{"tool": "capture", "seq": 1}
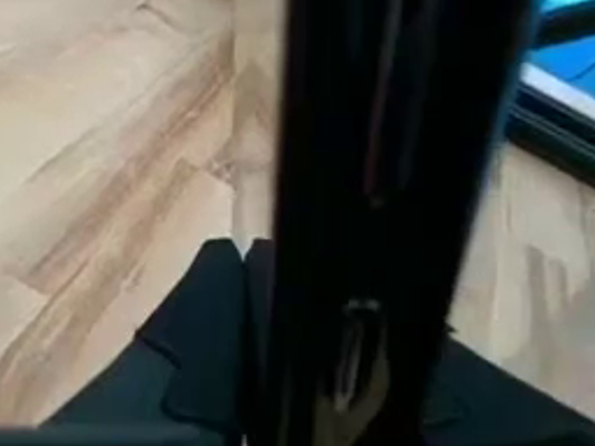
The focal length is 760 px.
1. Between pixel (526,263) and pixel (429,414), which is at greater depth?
pixel (526,263)
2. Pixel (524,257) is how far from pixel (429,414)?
40.7 cm
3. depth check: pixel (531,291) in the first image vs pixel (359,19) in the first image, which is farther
pixel (531,291) in the first image
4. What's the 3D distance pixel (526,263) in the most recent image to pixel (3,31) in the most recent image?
32.1 cm
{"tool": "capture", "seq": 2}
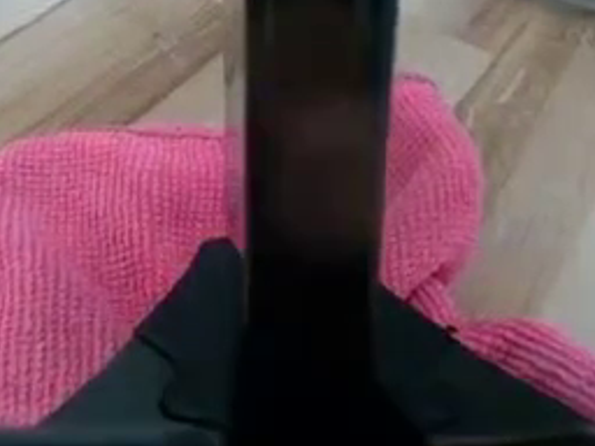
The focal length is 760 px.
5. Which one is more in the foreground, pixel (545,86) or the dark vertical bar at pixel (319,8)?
the dark vertical bar at pixel (319,8)
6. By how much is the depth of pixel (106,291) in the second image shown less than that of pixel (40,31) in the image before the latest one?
26.2 cm
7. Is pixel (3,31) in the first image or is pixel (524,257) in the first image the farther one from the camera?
pixel (524,257) in the first image
